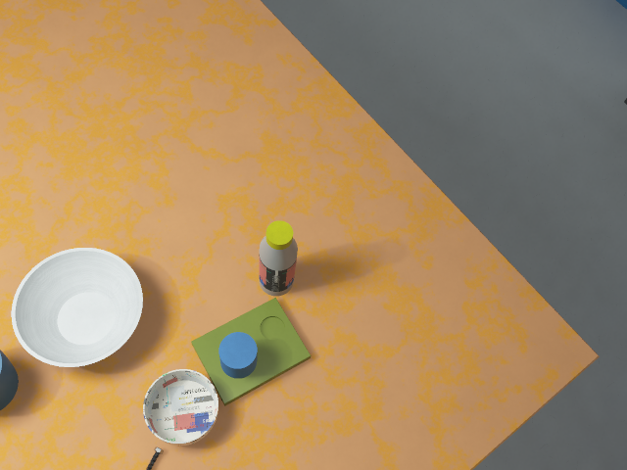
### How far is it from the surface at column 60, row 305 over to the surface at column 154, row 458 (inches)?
9 inches

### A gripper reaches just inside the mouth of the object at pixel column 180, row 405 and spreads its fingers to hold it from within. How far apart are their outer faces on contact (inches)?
3 inches

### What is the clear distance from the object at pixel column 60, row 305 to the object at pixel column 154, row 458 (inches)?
5 inches

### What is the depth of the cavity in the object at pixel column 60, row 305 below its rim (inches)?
2 inches

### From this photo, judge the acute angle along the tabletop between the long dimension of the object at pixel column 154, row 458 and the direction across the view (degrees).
65 deg

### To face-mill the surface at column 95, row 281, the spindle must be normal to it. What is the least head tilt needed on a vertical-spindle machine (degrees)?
47 deg

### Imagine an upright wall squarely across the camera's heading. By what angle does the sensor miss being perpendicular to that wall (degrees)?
27 deg

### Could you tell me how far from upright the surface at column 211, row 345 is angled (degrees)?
90 deg

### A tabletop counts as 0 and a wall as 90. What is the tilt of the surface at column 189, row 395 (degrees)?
0 deg

